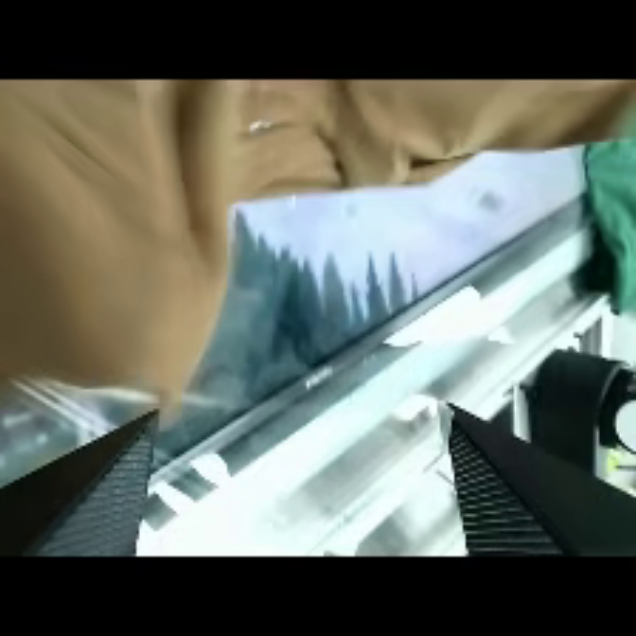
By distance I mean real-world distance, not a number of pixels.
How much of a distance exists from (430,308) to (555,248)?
0.22 meters

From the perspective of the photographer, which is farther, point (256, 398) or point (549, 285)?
point (549, 285)

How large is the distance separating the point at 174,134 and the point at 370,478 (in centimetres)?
32.8

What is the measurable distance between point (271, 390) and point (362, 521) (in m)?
0.15

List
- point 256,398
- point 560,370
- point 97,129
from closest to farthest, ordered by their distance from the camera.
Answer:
point 97,129 < point 256,398 < point 560,370

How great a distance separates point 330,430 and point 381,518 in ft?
0.34

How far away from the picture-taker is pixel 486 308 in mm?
649

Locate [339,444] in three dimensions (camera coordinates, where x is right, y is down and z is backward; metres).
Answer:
(0.033, 0.088, -0.521)

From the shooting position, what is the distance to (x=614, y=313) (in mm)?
857

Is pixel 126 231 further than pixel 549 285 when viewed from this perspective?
No

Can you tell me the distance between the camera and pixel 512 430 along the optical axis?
70.4 centimetres

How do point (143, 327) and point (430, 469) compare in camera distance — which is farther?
point (430, 469)

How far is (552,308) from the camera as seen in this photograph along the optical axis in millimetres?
760

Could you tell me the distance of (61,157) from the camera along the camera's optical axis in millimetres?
323

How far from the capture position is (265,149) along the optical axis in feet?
1.36

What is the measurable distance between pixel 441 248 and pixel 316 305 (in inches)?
6.29

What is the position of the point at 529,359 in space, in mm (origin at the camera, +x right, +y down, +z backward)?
(242, 31, -708)

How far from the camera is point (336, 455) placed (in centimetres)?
52.2

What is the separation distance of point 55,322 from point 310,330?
20.5 centimetres

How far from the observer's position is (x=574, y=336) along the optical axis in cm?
77.3

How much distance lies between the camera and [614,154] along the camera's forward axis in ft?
2.43

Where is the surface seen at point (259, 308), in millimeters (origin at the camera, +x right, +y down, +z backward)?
(-24, -14, -454)

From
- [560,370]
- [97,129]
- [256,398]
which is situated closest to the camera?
[97,129]
